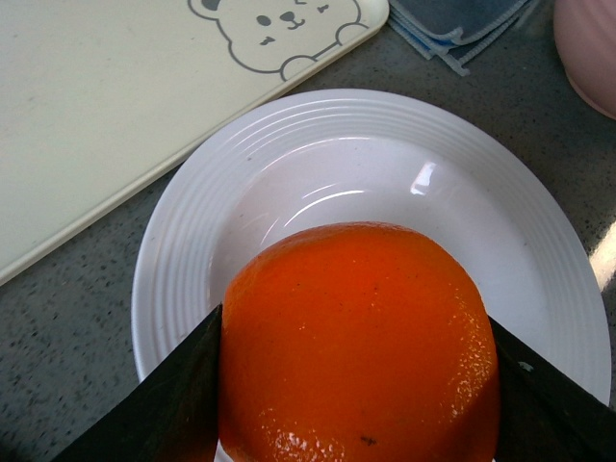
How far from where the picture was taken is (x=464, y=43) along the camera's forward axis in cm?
27.6

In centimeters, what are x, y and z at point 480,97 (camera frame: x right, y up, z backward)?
(12.3, 9.8, -27.0)

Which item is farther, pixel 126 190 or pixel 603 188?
pixel 603 188

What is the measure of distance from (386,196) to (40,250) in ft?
0.57

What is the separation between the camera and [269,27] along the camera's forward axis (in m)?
0.26

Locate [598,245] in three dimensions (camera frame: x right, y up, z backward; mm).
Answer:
(179, -6, -234)

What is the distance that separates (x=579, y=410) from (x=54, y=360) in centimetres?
19.3

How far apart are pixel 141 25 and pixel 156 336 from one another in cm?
21.1

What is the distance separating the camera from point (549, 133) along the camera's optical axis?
0.874 feet

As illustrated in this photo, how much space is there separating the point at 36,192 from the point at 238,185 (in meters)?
0.11

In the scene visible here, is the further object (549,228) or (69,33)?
(69,33)

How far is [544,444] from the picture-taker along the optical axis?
6.8cm

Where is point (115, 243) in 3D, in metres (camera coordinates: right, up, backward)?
(-0.097, -0.004, -0.194)

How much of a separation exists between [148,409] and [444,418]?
0.05 meters

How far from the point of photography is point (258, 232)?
0.19 metres

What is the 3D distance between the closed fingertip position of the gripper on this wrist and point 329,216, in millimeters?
105

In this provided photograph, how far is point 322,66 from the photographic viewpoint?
0.25 meters

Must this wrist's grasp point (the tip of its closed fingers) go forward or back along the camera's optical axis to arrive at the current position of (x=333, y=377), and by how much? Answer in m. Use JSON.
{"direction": "back", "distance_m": 0.028}

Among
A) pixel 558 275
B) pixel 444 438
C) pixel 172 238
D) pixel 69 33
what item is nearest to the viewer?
pixel 444 438

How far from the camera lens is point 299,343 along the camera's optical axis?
77 millimetres

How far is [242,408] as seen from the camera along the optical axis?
0.251 feet

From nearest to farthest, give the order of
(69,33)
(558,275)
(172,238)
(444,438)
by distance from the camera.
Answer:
(444,438) → (172,238) → (558,275) → (69,33)

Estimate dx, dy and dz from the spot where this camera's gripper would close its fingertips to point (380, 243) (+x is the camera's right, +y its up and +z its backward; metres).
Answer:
(0.008, 0.020, 0.015)

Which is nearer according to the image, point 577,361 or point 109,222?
point 577,361

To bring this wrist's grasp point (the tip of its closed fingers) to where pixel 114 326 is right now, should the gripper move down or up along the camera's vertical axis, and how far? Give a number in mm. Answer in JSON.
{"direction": "down", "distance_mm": 21}

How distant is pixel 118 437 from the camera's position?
0.06 meters

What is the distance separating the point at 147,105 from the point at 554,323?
9.79 inches
